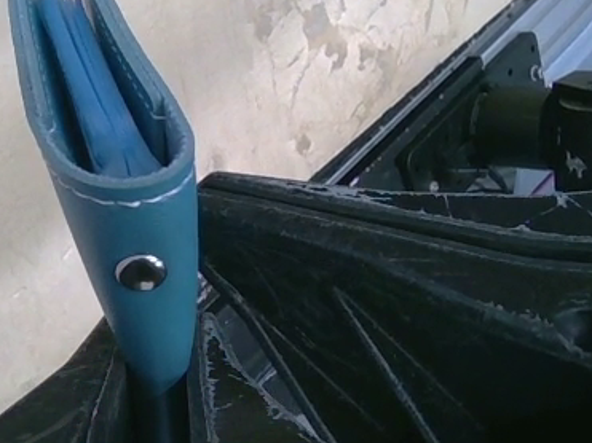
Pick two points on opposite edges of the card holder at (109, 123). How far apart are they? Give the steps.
Physical span ~ 1.7 cm
Edges: (77, 246), (196, 210)
Apparent span = sqrt((196 - 77)**2 + (246 - 210)**2) = 124 px
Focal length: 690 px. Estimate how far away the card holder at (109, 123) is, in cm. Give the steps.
Depth = focal length * physical span / apparent span = 690 * 1.7 / 124 = 9.5 cm
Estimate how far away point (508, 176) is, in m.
0.547
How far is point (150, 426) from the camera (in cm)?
11.0
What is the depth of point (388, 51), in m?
0.482
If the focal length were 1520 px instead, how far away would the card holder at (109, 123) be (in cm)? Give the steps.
Depth = focal length * physical span / apparent span = 1520 * 1.7 / 124 = 20.8 cm
